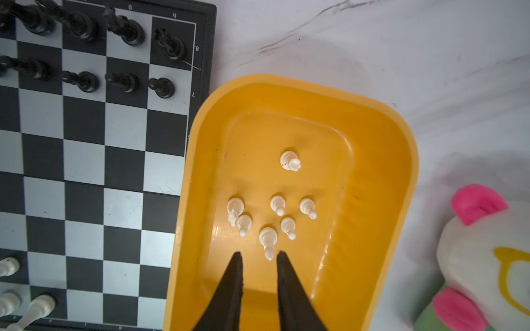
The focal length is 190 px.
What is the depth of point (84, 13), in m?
0.150
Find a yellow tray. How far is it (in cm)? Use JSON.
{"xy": [413, 160], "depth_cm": 13.0}
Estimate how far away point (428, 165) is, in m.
0.201
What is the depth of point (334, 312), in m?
0.186
